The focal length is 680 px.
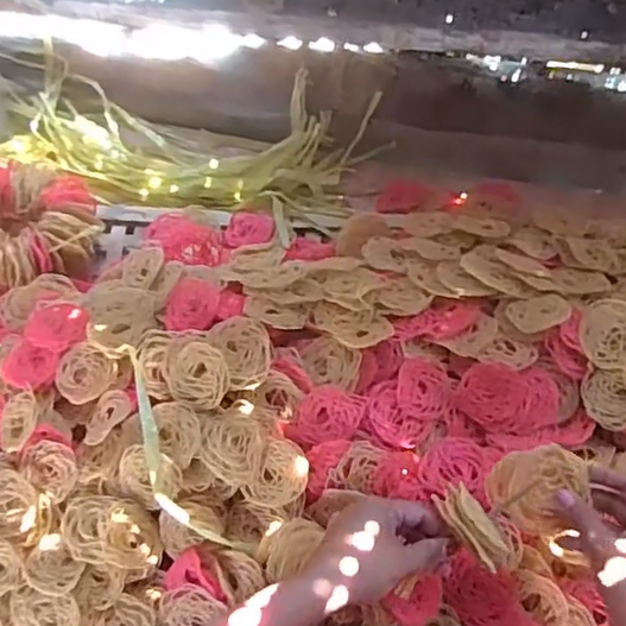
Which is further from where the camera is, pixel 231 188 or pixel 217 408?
pixel 231 188

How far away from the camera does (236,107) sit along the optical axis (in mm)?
1017

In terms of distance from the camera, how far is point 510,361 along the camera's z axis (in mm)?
673

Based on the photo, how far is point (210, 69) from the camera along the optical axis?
1.004 meters

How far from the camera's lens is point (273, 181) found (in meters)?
0.926

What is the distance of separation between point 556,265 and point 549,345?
13.3 centimetres

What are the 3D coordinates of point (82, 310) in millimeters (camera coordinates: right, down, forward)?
(-252, 0, 744)

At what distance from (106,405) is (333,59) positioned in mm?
611

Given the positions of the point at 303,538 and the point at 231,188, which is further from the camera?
the point at 231,188

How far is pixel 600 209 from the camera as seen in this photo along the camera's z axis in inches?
36.53

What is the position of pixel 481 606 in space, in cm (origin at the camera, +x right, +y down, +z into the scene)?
(15.5, 27.0, 59.9)

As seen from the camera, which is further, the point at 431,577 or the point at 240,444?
the point at 240,444

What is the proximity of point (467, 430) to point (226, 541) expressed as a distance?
0.858ft

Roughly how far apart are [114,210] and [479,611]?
0.658m

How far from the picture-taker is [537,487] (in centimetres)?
53.6

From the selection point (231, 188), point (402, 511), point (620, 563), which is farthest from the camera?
point (231, 188)

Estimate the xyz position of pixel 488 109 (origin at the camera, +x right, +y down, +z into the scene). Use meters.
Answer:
(0.243, -0.276, 0.981)

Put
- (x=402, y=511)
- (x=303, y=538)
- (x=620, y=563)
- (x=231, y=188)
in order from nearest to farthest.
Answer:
(x=620, y=563)
(x=402, y=511)
(x=303, y=538)
(x=231, y=188)

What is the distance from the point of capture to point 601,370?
0.673m

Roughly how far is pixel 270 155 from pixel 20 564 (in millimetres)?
589

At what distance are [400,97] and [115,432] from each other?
0.612m

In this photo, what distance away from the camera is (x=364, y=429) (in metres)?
0.649

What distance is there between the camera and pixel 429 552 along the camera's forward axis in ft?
1.680
